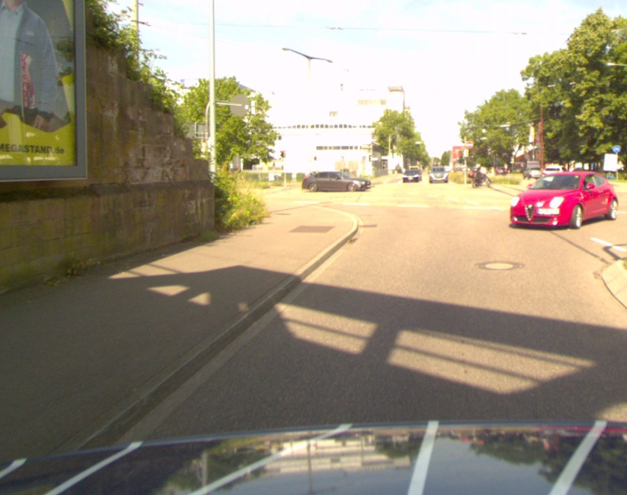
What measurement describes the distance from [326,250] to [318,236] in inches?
86.7

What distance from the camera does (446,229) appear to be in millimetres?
12963

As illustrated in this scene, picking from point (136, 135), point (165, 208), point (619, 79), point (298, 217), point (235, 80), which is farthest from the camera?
point (235, 80)

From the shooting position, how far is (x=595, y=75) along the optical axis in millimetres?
52588

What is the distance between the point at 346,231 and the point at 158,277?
18.4ft

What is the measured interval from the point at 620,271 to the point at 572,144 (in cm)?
6552

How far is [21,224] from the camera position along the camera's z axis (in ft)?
23.1

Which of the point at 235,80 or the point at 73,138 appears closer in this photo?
the point at 73,138

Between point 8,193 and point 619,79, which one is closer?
point 8,193

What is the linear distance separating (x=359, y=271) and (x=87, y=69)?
507 centimetres

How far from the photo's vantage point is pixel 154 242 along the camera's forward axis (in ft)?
32.0

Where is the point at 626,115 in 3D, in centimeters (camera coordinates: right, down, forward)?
(3775, -1548, 5131)

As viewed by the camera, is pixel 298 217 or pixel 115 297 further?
pixel 298 217

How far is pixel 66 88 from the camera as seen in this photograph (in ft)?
23.6

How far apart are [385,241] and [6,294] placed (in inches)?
279

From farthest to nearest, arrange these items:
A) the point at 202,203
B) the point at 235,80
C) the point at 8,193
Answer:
the point at 235,80, the point at 202,203, the point at 8,193

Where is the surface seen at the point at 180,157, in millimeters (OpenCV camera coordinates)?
(-2460, -1844, 10659)

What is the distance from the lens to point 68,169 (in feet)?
24.0

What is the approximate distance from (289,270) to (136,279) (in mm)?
2129

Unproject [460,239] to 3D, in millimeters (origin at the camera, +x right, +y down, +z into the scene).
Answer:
(3510, -163, 11210)

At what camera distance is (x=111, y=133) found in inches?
338

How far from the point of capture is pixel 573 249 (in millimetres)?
9028

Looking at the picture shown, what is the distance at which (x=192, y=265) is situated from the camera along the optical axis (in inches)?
357
